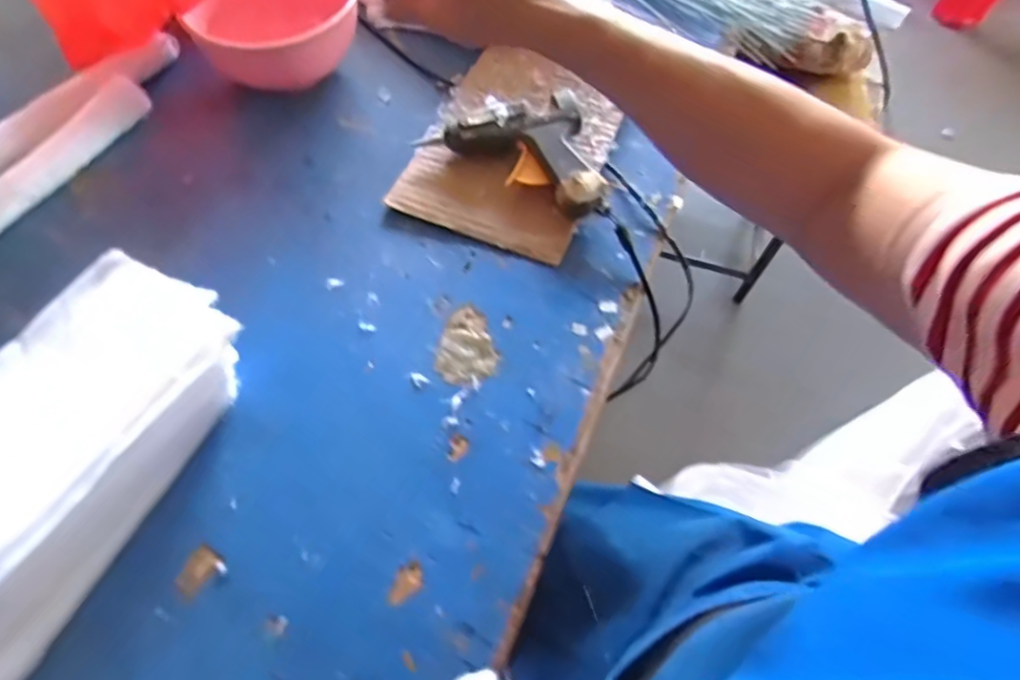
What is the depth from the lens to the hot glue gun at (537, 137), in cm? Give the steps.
Edge pixels: (437, 130), (603, 205)
Real size across the line of sight ≈ 14.7 cm
Size in pixels = √((603 - 437)² + (205 - 130)²) = 182 px
Focal length ≈ 600 px
Distance = focal length × real size / size in pixels = 600 × 14.7 / 182 = 48.5 cm
